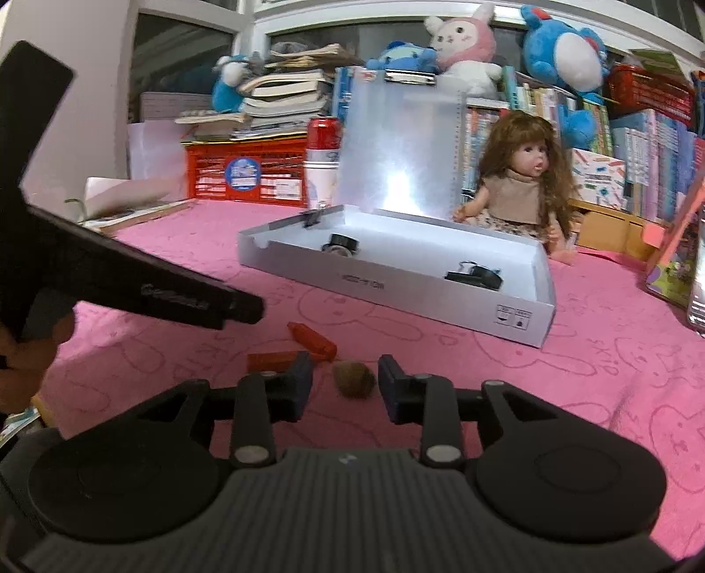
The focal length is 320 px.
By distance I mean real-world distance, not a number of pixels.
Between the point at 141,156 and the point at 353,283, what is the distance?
0.666m

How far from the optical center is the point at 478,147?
54.5 cm

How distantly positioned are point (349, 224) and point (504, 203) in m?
0.257

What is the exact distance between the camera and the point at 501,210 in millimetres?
493

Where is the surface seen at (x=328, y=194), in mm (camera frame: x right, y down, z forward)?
(-36, -158, 587)

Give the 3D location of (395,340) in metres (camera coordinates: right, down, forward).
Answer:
(0.033, 0.041, 0.224)

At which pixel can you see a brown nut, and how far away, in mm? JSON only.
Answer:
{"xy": [354, 379], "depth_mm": 165}

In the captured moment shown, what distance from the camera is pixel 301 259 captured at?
0.962 feet

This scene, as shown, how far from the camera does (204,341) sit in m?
0.208

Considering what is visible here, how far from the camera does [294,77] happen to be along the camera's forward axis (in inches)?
22.51

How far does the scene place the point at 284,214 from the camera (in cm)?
59.6

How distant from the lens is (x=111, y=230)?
0.456 meters

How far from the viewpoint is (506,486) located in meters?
0.044

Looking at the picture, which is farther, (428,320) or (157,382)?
(428,320)

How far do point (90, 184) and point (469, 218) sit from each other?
666mm

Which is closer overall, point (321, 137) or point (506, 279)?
point (506, 279)

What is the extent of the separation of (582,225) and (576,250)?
0.051 meters

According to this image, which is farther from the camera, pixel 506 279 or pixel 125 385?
pixel 506 279
